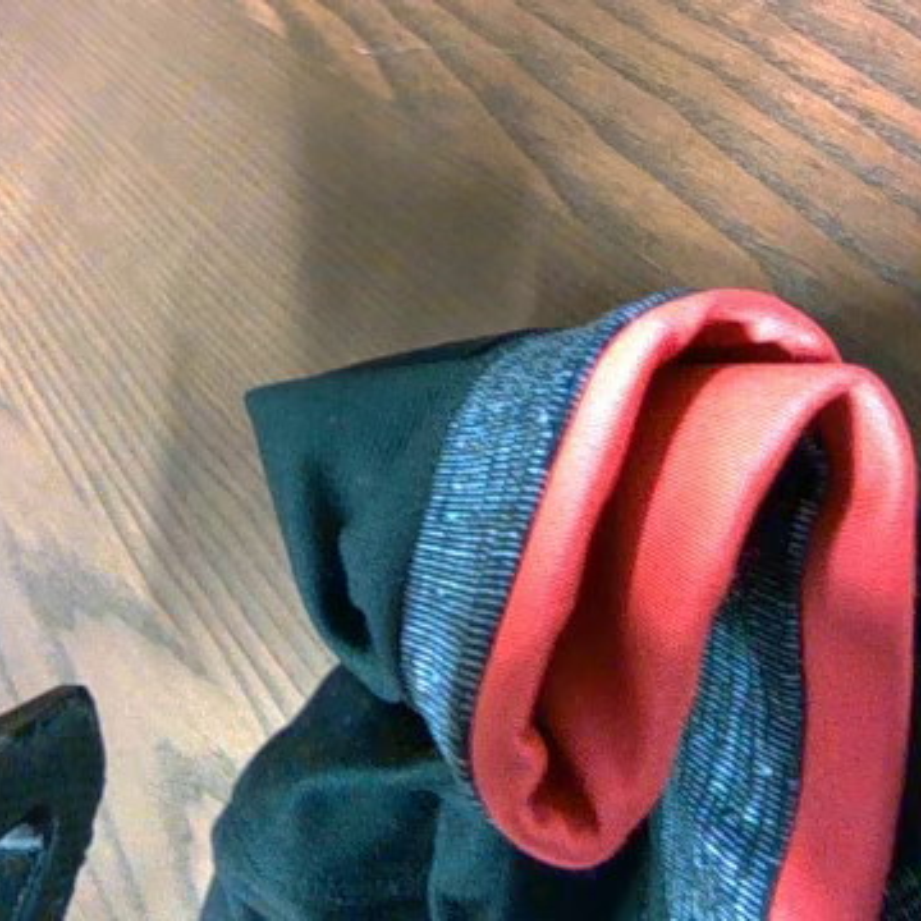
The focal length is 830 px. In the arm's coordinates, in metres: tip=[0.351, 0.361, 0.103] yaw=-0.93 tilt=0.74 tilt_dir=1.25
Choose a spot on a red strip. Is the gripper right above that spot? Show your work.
Red strip: at (722, 379)
Where the gripper would land: (504, 761)
Gap right in the picture ≈ 0.027 m
Gap up in the picture ≈ 0.041 m
Picture right, in the arm's axes = (cos(yaw), sin(yaw)) = (cos(-0.93), sin(-0.93)) = (0.598, -0.802)
Picture up, in the arm's axes = (-sin(yaw), cos(yaw)) = (0.802, 0.598)
Move = gap right × picture right + gap up × picture up = 0.027 × (0.598, -0.802) + 0.041 × (0.802, 0.598) = (0.049, 0.003) m
Target = tip + move = (0.351, 0.361) + (0.049, 0.003) = (0.400, 0.364) m
Length of the move = √(0.049² + 0.003²) = 0.049 m
Lined up (within 0.02 m)? 0.049 ≥ 0.02, so no
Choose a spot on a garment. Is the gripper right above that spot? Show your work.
Garment: at (612, 553)
Where the gripper would land: (504, 761)
Gap right in the picture ≈ 0.015 m
Gap up in the picture ≈ 0.023 m
Picture right, in the arm's axes = (cos(yaw), sin(yaw)) = (cos(-0.93), sin(-0.93)) = (0.598, -0.802)
Picture up, in the arm's axes = (-sin(yaw), cos(yaw)) = (0.802, 0.598)
Move = gap right × picture right + gap up × picture up = 0.015 × (0.598, -0.802) + 0.023 × (0.802, 0.598) = (0.027, 0.002) m
Target = tip + move = (0.351, 0.361) + (0.027, 0.002) = (0.378, 0.363) m
Length of the move = √(0.027² + 0.002²) = 0.027 m
Lined up (within 0.02 m)? 0.027 ≥ 0.02, so no
